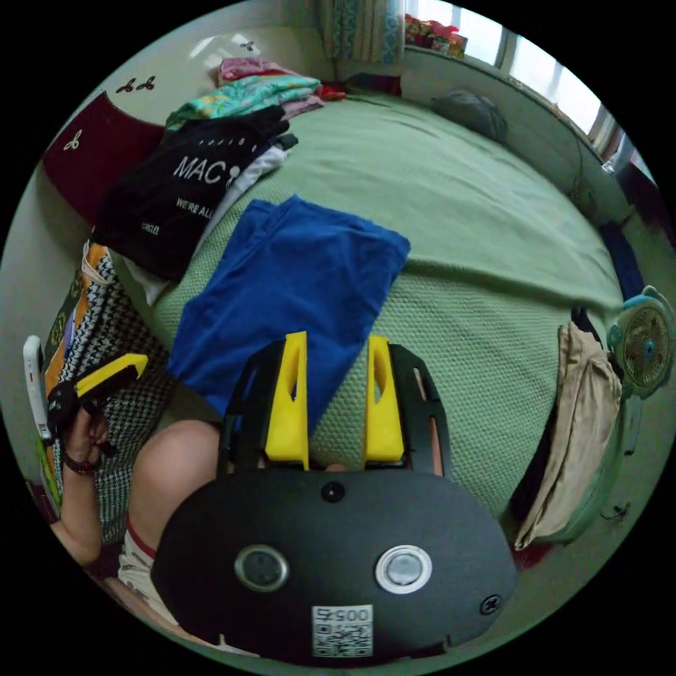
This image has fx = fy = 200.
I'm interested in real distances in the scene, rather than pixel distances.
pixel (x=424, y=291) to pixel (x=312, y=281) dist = 14 centimetres.
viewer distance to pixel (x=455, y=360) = 22 centimetres.
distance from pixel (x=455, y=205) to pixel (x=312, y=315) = 34 centimetres.
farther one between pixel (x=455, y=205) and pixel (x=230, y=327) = Pixel (x=455, y=205).
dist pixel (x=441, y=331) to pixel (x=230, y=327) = 26 centimetres.
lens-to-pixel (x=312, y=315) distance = 23 centimetres.
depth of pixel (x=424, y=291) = 24 centimetres.
